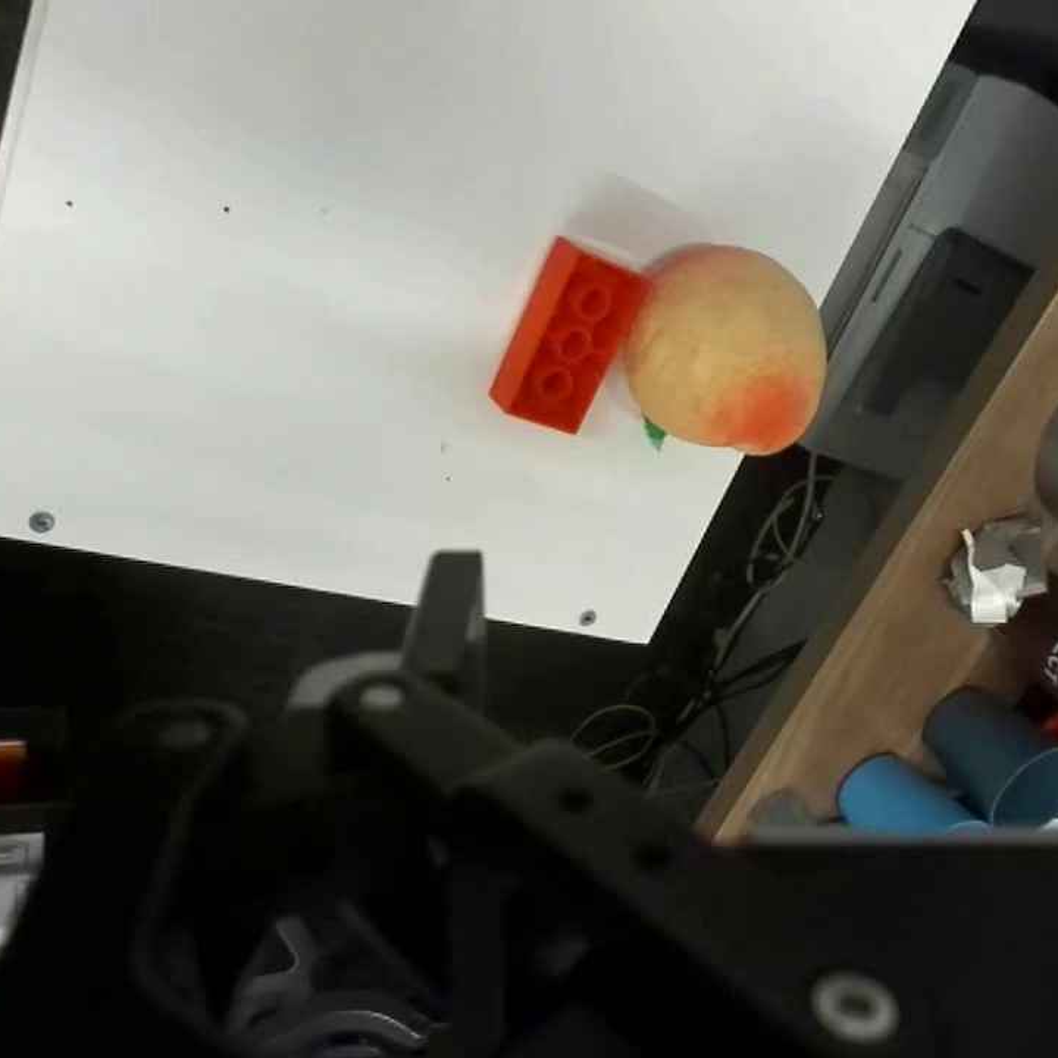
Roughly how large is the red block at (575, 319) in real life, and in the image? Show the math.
Real size ≈ 6.4 cm
Edge pixels: (530, 420), (603, 260)
Size in the image = √((603 - 530)² + (420 - 260)²) = 176 px
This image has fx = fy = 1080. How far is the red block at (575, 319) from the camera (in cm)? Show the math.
Distance from the camera = focal length × real size / size in the image = 1080 × 6.4 / 176 = 39.3 cm
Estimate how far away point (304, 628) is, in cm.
135.5
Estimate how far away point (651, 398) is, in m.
0.390
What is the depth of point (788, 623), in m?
1.650
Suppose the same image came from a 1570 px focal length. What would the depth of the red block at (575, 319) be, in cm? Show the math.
Distance from the camera = focal length × real size / size in the image = 1570 × 6.4 / 176 = 57.1 cm
